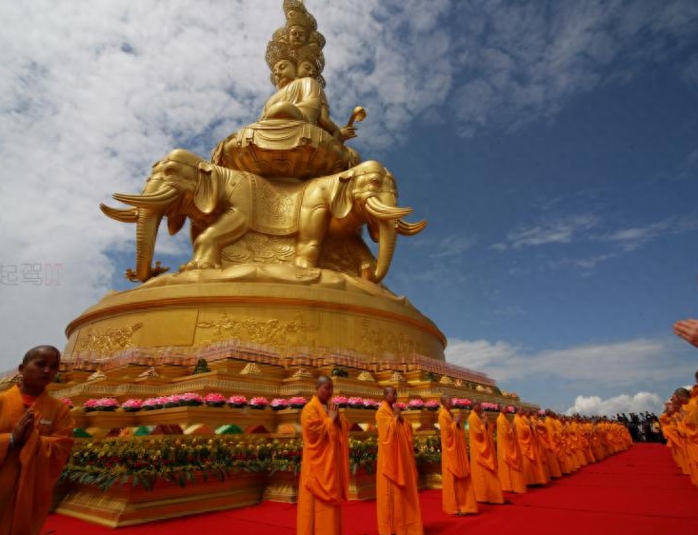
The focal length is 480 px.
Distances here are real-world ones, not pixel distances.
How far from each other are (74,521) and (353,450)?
341 cm

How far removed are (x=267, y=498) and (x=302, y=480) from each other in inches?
107

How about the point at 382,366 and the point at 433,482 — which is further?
the point at 382,366

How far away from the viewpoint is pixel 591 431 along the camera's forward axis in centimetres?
1494

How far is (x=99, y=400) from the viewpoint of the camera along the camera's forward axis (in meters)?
8.88

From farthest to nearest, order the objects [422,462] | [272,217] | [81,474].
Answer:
[272,217]
[422,462]
[81,474]

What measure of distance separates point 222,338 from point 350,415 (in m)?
4.55

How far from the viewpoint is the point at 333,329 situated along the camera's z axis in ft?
42.1

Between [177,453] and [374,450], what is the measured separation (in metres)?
2.76

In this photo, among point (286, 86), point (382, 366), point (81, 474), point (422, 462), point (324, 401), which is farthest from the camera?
point (286, 86)

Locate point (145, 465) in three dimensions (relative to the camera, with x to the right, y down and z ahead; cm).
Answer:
(-235, 227, 581)

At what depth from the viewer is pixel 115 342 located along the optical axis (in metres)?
13.1

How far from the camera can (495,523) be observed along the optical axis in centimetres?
568

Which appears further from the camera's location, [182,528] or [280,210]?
[280,210]

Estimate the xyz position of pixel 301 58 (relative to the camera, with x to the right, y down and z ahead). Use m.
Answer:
(-1.92, -8.52, 19.10)

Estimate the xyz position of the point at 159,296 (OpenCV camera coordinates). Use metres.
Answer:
(-4.96, 0.73, 12.92)

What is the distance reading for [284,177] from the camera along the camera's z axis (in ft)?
56.6

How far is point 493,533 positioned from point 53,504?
17.4 feet

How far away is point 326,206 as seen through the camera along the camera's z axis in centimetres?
1558

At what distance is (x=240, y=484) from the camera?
6.59 m

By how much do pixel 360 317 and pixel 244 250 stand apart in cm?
461

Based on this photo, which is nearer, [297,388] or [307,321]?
[297,388]

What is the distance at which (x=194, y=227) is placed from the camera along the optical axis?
1654cm
